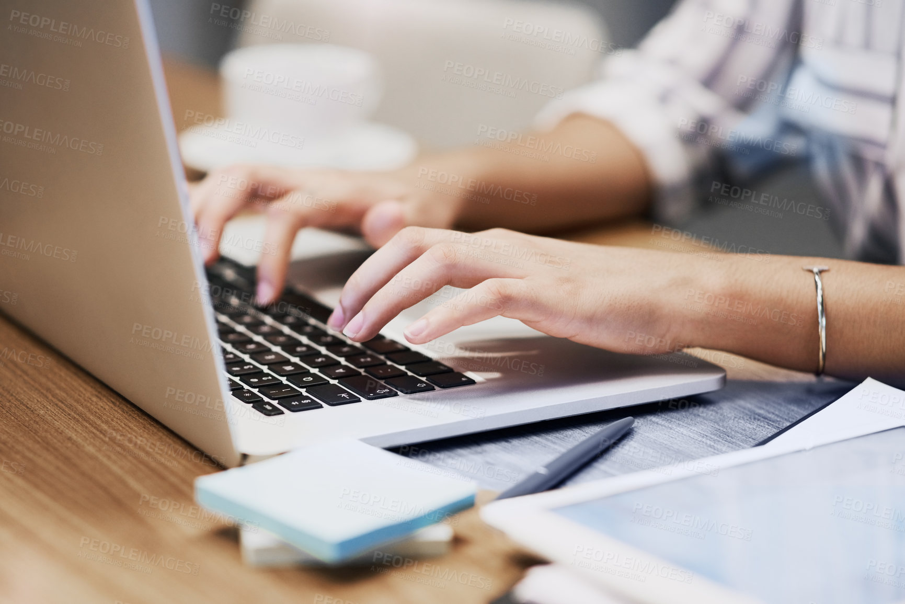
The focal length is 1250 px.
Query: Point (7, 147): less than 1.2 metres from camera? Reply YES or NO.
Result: YES
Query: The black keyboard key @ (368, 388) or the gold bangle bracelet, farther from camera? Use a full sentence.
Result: Depth comparison of the black keyboard key @ (368, 388) and the gold bangle bracelet: the farther is the gold bangle bracelet.
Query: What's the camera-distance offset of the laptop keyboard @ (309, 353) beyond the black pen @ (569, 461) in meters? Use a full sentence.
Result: The range offset of the laptop keyboard @ (309, 353) beyond the black pen @ (569, 461) is 0.082 metres.
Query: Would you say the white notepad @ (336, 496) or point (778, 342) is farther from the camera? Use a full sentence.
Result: Comparing the white notepad @ (336, 496) with point (778, 342), the object at greater depth is point (778, 342).
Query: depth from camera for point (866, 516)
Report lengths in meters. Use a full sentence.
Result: From where the picture was taken, point (866, 516) is about 0.449 metres away.
